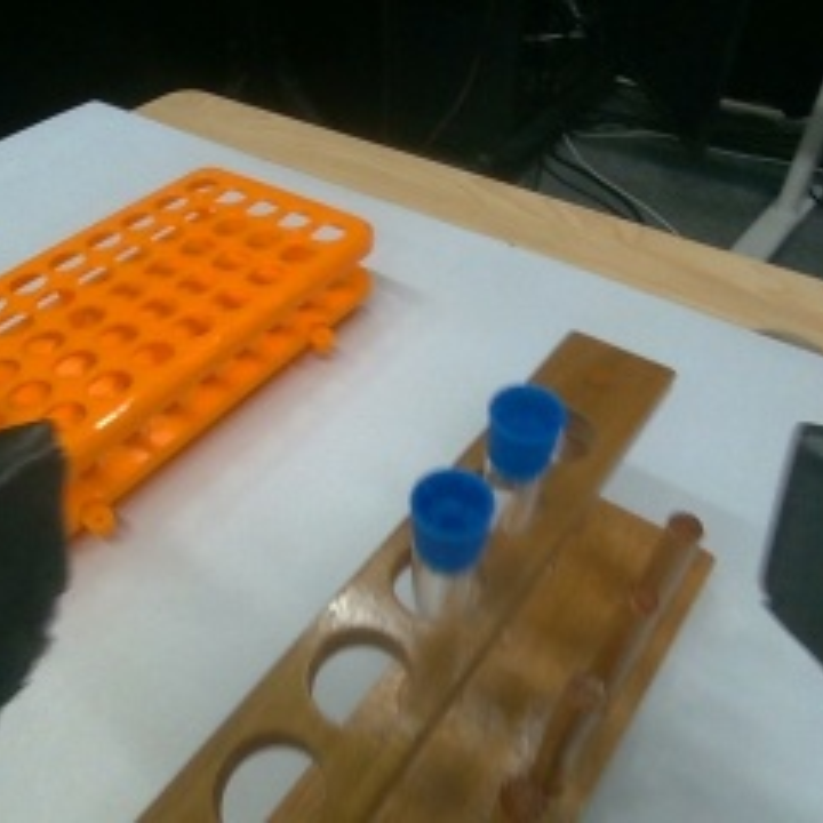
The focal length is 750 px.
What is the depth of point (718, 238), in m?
1.575
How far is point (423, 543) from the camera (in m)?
0.143
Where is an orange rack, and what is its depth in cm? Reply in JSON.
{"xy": [135, 330], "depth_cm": 31.9}
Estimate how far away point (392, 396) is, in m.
0.347
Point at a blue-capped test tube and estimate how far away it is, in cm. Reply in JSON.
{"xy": [454, 502], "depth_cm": 14.7}
